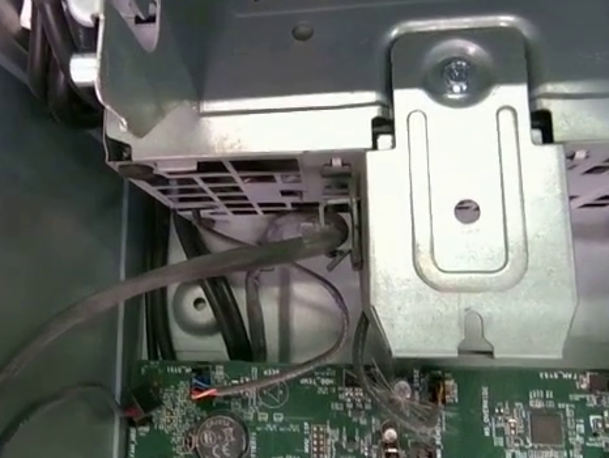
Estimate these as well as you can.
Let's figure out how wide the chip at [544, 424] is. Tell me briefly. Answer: roughly 0.012 m
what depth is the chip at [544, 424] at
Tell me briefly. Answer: Estimated at 0.190 m.
